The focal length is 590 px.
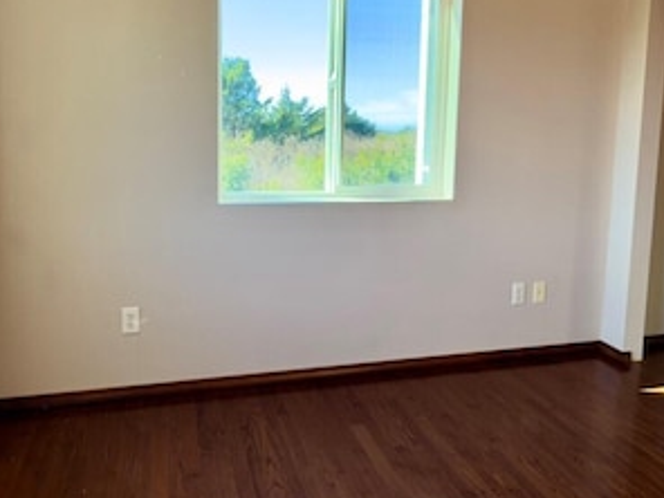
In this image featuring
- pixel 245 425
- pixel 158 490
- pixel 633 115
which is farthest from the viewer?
pixel 633 115

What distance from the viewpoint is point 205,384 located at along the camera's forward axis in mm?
2905

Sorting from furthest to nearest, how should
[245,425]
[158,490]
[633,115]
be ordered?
[633,115], [245,425], [158,490]

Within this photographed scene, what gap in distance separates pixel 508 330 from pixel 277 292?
1.36 metres

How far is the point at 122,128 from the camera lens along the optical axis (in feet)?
8.36

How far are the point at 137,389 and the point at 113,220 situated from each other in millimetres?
802

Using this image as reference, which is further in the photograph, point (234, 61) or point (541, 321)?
point (541, 321)

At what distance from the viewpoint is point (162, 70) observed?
8.36 ft

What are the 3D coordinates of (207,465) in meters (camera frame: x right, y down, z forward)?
(-0.48, 0.81, 2.34)

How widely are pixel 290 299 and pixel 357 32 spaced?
137cm

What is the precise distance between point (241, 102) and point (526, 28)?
156 centimetres

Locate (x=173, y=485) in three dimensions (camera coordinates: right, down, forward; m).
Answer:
(-0.58, 0.84, 2.22)

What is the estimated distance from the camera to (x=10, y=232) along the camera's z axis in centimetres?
252

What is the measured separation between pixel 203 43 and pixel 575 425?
2.38 meters

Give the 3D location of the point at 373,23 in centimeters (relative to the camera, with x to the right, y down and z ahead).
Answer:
(20, -114, 290)

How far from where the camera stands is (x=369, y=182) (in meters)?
3.06

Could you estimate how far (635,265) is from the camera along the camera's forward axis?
331 cm

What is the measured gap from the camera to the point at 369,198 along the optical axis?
3.04 meters

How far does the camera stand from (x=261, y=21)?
2712 mm

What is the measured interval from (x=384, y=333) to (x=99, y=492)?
1548 millimetres

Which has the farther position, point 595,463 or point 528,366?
point 528,366

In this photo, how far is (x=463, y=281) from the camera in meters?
3.25
